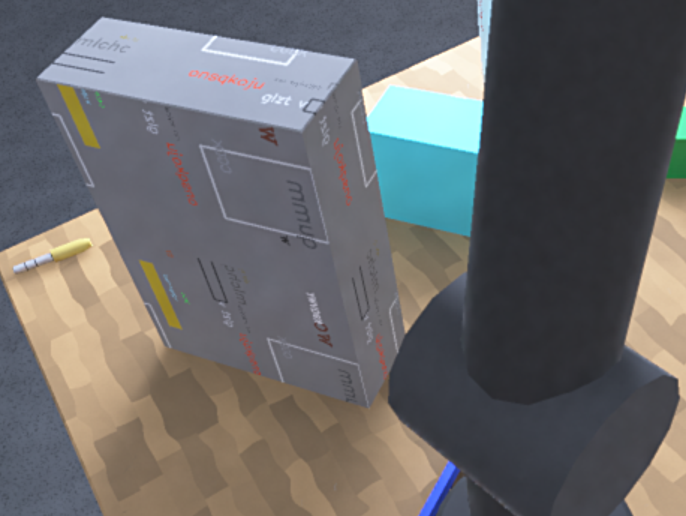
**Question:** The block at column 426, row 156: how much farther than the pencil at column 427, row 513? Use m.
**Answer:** 0.122 metres.

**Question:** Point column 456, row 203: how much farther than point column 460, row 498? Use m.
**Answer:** 0.167 metres.

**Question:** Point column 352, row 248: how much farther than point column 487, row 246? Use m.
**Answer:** 0.193 metres.

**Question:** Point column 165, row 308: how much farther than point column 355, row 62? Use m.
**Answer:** 0.145 metres.

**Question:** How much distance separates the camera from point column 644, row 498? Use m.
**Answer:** 0.515 metres.

